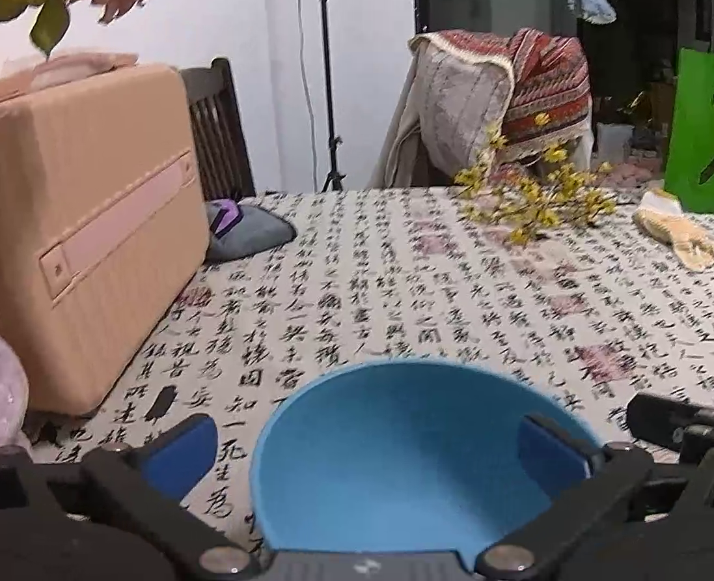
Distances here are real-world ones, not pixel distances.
As the crow flies, the spot at pixel column 338, row 25 to the spot at pixel column 51, row 161 is one thousand six hundred forty-one millimetres.
The spot at pixel column 397, row 257 and the spot at pixel column 643, row 487 differ in depth, and the closer of them is the spot at pixel column 643, row 487.
The camera is separated from the spot at pixel column 338, row 25 by one thousand six hundred twenty-nine millimetres.
The depth at the spot at pixel column 199, row 235 is five hundred sixteen millimetres.
From the spot at pixel column 416, row 127 to the spot at pixel column 199, row 235 it is eight hundred eighty-one millimetres.
Depth-wise, of the spot at pixel column 504, row 100 and the spot at pixel column 51, row 161, the nearer is the spot at pixel column 51, row 161.
From the look of it, the spot at pixel column 416, row 127 is one thousand two hundred forty-three millimetres from the camera.
Straight-line distance, the spot at pixel column 397, row 257 to the spot at pixel column 643, row 487: four hundred seventy-six millimetres.
